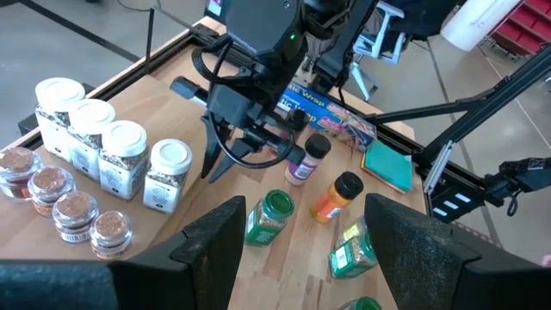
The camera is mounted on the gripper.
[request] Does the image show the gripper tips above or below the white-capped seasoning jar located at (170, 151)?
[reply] Below
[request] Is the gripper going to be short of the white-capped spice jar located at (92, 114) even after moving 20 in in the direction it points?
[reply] No
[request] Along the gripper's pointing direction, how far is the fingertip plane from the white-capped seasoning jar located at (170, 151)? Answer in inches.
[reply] 8.2 in
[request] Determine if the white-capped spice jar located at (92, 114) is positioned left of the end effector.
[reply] Yes
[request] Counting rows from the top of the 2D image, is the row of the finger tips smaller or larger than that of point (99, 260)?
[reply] Smaller
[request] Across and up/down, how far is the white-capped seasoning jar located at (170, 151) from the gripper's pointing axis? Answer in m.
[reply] Left by 0.134 m, down by 0.048 m
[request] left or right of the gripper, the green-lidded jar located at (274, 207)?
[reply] Left
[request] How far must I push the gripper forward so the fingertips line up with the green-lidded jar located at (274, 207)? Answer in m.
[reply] 0.241 m
